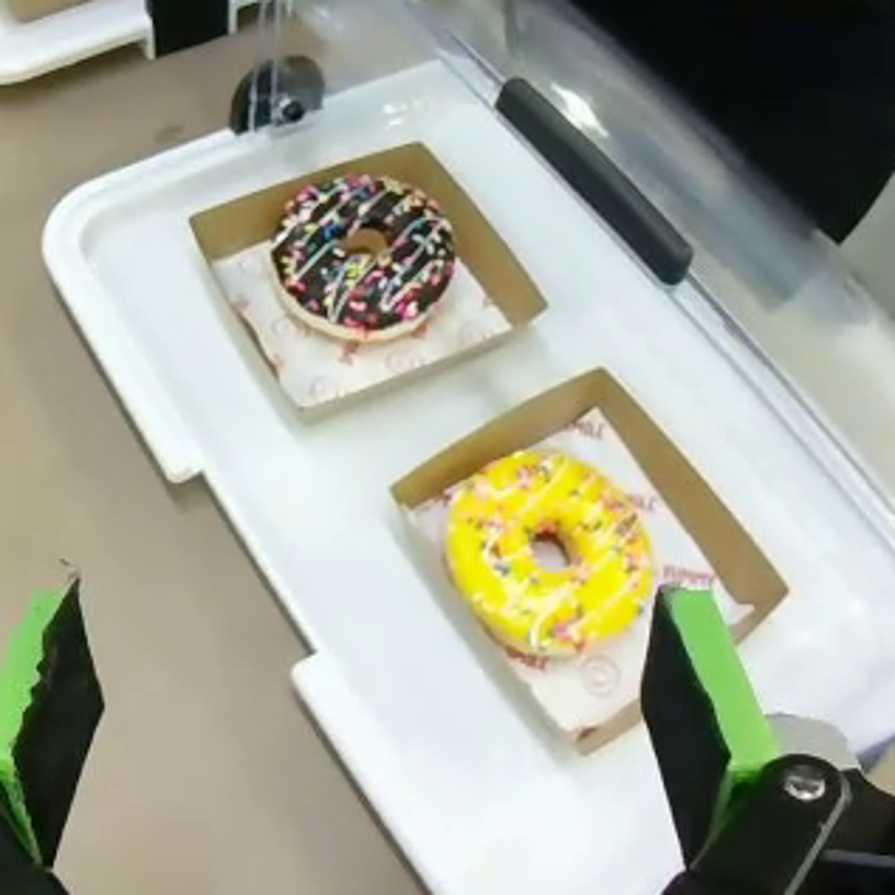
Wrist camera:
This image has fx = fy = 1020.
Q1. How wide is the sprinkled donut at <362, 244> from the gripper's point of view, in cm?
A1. Roughly 9.1 centimetres

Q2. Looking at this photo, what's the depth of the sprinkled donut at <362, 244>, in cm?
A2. Roughly 51.4 centimetres

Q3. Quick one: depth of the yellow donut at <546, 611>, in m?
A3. Roughly 0.407 metres

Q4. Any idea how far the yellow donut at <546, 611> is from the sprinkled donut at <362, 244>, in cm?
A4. Roughly 20.6 centimetres

